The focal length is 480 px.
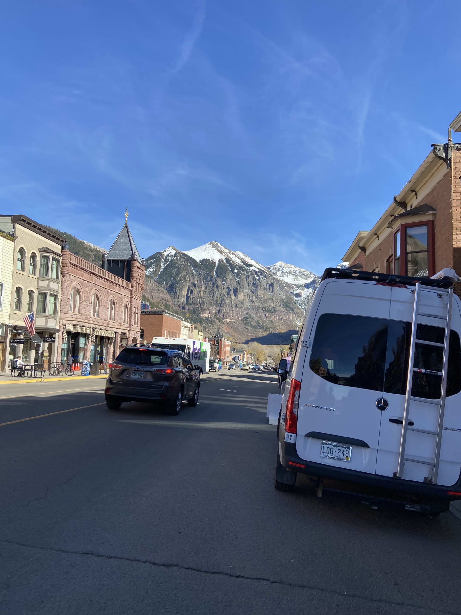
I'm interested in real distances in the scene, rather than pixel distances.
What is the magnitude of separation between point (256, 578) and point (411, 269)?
16164mm

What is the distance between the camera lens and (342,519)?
5227 millimetres

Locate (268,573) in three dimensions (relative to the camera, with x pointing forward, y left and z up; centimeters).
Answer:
(365, -29, -203)

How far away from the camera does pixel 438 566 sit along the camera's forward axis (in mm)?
4117

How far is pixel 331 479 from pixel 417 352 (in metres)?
1.76

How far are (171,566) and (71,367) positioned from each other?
3471 centimetres

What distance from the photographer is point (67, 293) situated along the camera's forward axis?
41094 mm

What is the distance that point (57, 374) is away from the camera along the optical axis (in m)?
32.6

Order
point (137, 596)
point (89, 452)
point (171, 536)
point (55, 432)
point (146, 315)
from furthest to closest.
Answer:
point (146, 315) > point (55, 432) > point (89, 452) > point (171, 536) > point (137, 596)

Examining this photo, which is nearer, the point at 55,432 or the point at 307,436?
the point at 307,436

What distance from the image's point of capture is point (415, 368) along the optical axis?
4.86 m

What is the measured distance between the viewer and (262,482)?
6.32 metres

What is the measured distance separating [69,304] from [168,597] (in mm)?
40876

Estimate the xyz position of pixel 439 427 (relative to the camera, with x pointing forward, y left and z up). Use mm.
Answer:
(4711, -2059, -1175)

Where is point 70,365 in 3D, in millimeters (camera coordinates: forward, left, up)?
(35781, 11958, -4315)

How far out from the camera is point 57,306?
39.6 meters

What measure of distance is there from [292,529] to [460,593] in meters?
1.56

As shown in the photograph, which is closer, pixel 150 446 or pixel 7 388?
pixel 150 446

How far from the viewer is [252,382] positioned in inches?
1513

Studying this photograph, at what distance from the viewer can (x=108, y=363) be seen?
5159 cm

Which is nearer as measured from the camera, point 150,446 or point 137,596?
point 137,596

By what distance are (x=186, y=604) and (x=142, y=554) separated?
2.57 feet

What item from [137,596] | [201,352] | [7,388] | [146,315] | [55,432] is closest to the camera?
[137,596]
